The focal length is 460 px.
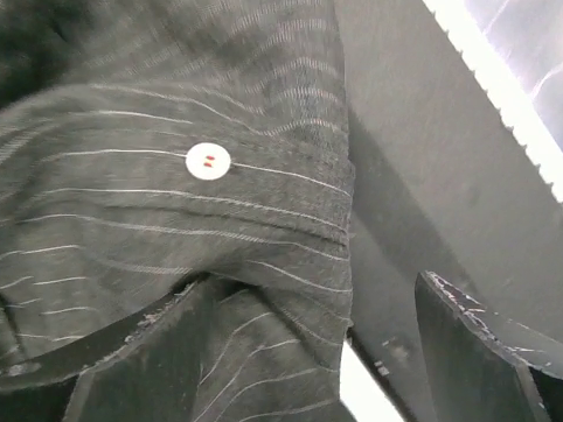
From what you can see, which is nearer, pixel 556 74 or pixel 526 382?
pixel 526 382

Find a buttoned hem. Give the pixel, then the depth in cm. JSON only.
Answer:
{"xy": [207, 160], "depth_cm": 17.2}

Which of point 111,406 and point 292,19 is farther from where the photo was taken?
point 292,19

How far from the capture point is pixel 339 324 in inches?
7.34

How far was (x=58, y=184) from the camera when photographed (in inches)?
6.95

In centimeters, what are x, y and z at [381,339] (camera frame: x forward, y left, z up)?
(20.9, -4.7, -6.0)

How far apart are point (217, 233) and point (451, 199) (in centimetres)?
11.2

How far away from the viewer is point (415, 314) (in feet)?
0.685

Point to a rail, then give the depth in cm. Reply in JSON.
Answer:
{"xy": [431, 159], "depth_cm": 20.9}

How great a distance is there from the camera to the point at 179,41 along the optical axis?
8.06 inches

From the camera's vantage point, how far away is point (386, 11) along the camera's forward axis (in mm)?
211

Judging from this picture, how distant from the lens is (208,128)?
17.8cm

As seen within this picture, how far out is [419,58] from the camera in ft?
0.688

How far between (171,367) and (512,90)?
19.0 cm

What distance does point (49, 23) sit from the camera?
0.638ft

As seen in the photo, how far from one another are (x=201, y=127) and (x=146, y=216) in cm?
3.9

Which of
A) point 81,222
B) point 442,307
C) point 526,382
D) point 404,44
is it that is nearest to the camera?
point 526,382

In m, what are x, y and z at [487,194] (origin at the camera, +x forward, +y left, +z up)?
(0.208, -0.097, 0.008)

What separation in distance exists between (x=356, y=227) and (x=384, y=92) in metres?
0.064
